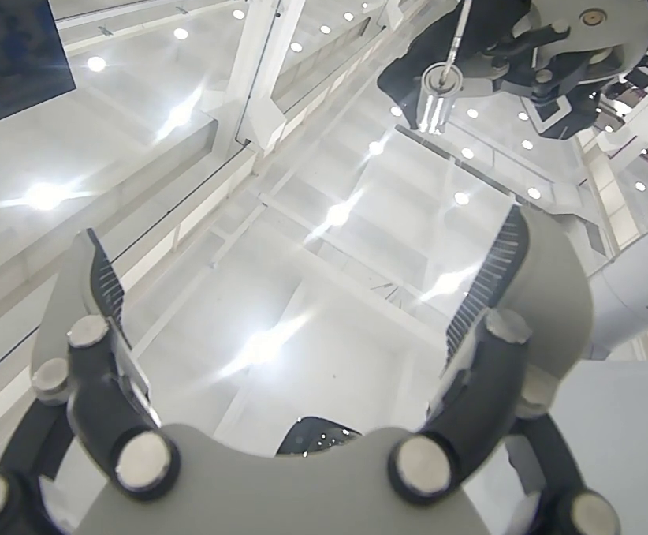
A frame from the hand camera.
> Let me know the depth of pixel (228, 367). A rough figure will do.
Roughly 158 inches.
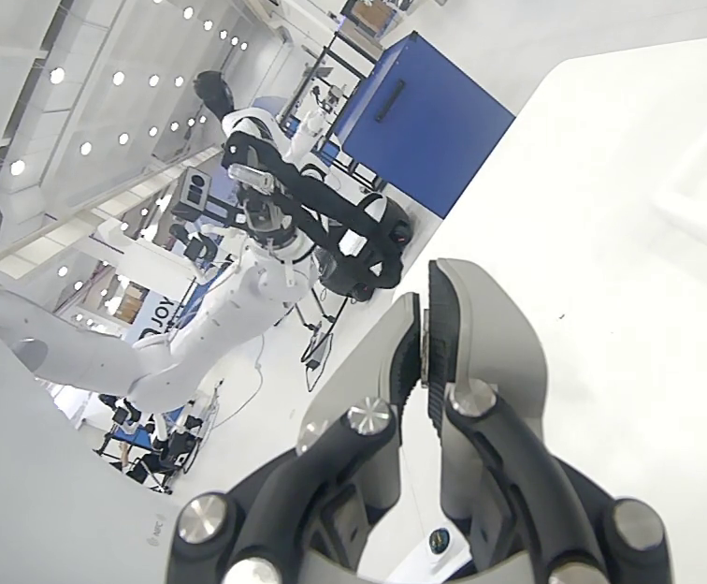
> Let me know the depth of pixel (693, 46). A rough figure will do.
Roughly 19 inches.
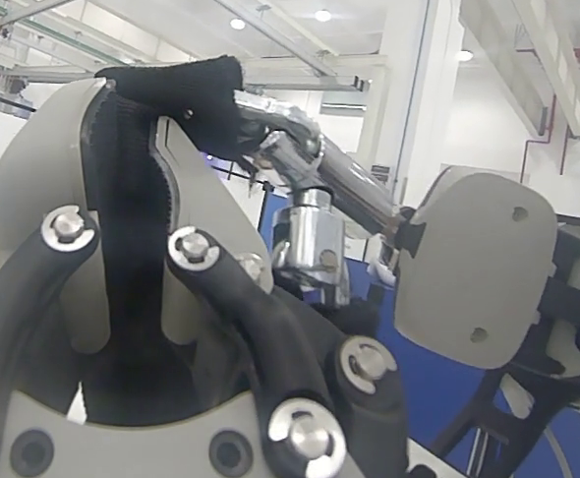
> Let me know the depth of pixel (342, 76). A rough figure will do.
Roughly 244 inches.
